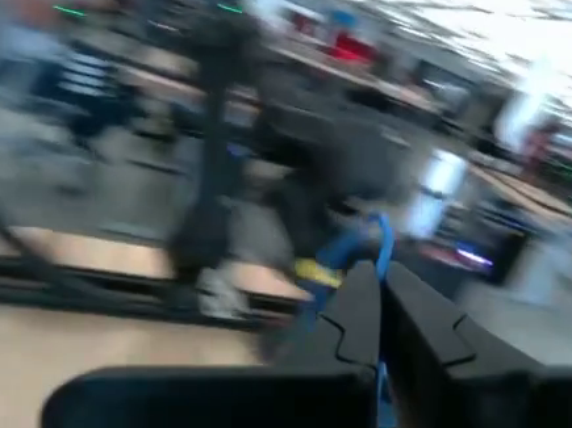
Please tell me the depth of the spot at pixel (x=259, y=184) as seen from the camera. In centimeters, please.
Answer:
39.3 cm
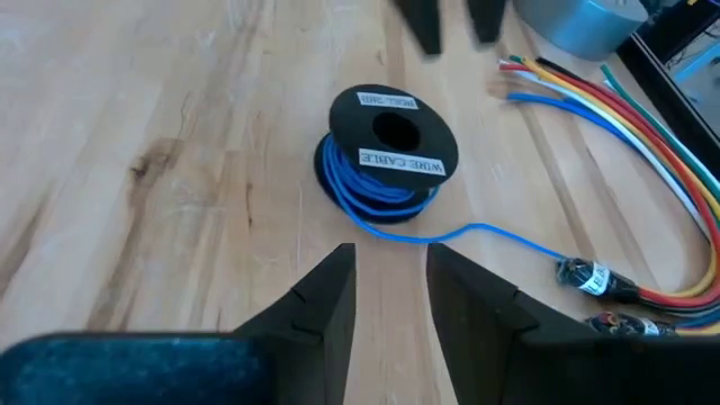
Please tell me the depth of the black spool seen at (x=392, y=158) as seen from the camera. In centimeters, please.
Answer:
16.7 cm
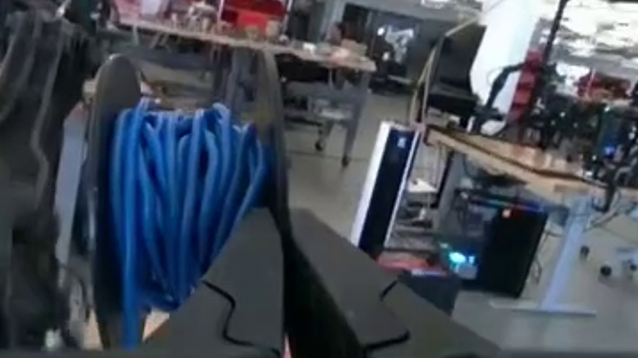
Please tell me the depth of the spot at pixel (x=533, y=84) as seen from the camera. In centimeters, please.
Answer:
409.3 cm
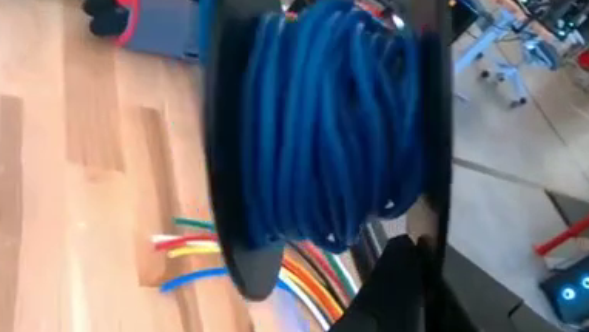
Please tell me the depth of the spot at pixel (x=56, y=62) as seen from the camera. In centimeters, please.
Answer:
46.0 cm
